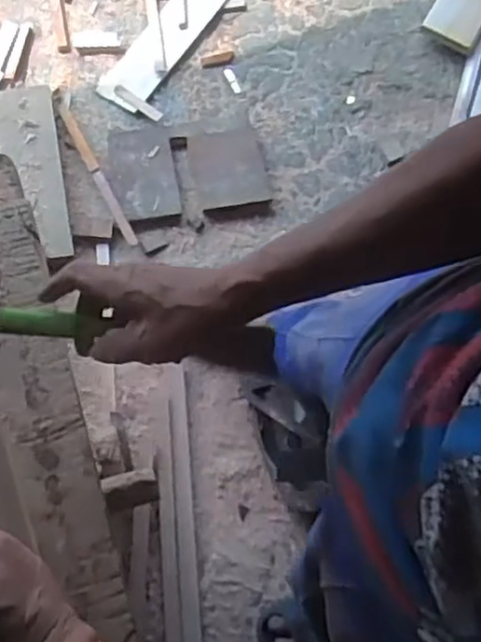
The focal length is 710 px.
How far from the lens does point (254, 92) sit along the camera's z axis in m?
1.50

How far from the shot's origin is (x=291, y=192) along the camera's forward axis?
1446 millimetres

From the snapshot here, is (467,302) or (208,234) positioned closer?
(467,302)

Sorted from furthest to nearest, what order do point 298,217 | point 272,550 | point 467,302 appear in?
point 298,217, point 272,550, point 467,302

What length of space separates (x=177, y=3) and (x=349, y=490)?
1.31 meters

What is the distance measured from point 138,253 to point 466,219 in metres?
0.95

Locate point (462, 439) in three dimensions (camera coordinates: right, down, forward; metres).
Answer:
(0.102, 0.052, 0.372)

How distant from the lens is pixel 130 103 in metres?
1.43

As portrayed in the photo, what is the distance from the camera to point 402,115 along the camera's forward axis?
152.1 centimetres

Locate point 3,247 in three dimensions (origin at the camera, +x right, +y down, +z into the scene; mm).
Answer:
(-230, -69, 664)

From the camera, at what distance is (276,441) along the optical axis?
1.28m

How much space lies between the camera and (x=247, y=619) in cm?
128.3

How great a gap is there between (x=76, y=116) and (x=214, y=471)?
74.7cm

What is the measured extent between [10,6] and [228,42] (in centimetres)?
50.3

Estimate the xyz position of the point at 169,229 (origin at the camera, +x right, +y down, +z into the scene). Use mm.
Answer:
(-142, -182, 1397)

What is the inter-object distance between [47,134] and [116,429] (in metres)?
0.59

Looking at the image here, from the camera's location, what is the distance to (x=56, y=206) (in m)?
1.33

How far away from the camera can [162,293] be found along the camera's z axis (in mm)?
502

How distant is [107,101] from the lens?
1434 mm

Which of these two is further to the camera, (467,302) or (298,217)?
(298,217)

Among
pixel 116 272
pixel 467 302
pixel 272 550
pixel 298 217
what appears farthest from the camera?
pixel 298 217

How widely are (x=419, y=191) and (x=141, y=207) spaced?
958mm

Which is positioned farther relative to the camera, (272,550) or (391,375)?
(272,550)
